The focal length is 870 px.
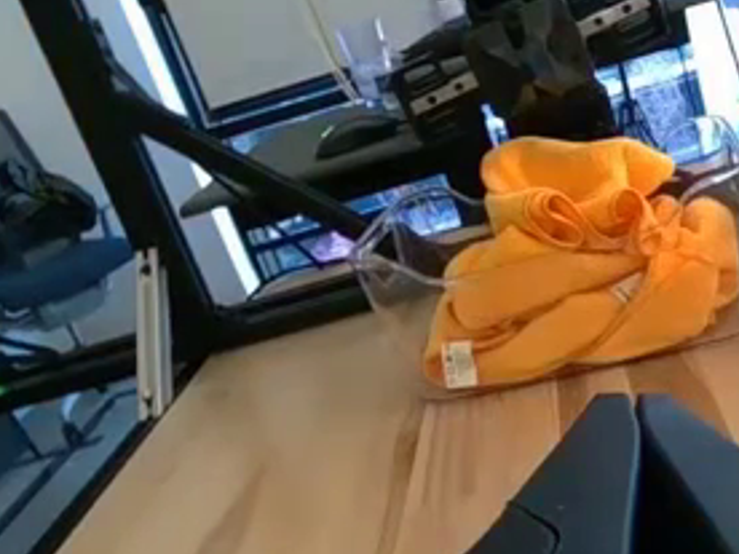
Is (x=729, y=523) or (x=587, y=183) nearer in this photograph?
(x=729, y=523)

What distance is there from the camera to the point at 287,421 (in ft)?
2.093

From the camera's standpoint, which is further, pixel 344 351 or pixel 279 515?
pixel 344 351

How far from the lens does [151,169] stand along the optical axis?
0.803 m

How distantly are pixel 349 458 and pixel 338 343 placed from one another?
209 mm

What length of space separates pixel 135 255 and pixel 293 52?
290.9 centimetres

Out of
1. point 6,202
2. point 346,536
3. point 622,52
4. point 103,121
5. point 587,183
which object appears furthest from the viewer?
point 6,202

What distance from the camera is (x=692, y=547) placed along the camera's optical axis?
0.236ft

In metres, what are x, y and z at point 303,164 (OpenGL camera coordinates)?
(-0.086, 0.164, -1.318)

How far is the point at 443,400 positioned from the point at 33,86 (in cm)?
326.0

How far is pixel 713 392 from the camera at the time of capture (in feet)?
1.507

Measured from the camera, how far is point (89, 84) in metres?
0.780

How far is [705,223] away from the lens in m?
0.493

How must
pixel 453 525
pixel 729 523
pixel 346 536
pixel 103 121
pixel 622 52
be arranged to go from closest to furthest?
pixel 729 523 → pixel 453 525 → pixel 346 536 → pixel 622 52 → pixel 103 121

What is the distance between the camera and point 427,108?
58.9cm

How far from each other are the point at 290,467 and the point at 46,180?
0.595m

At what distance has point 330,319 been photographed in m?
0.817

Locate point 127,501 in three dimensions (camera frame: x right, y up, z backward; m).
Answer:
(-0.153, -0.147, -0.614)

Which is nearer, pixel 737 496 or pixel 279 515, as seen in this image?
pixel 737 496

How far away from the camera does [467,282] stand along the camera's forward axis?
547 mm

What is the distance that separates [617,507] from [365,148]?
1.231 m

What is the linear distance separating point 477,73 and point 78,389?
528 mm

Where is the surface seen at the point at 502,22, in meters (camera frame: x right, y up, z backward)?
(0.084, 0.159, -0.540)
